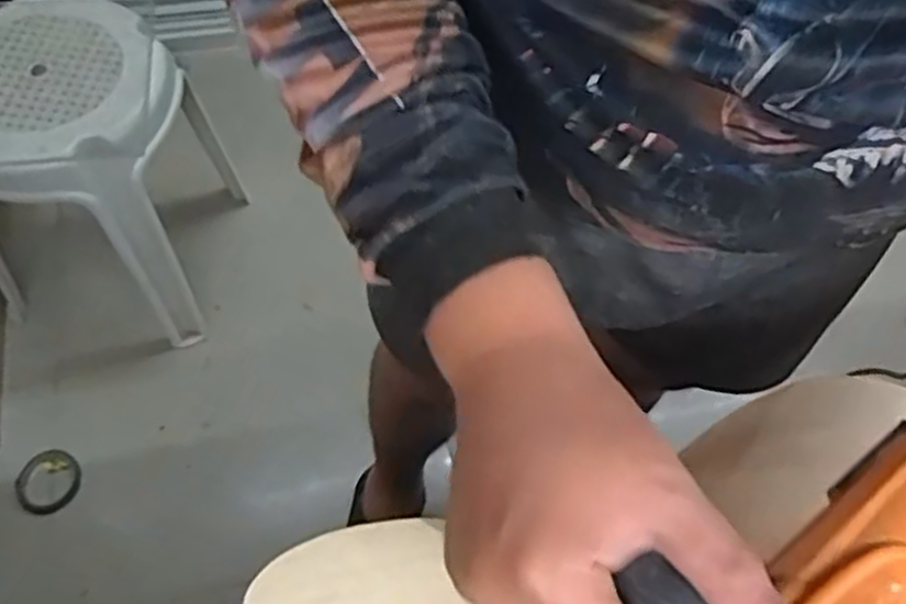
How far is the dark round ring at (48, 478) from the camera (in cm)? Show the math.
Endpoints: (14, 482), (82, 482)
True size ≈ 10.4 cm
Size in the image = 82 − 14 = 68 px
Focal length ≈ 820 px
Distance from the camera = focal length × true size ÷ size in the image = 820 × 10.4 ÷ 68 = 125.4 cm
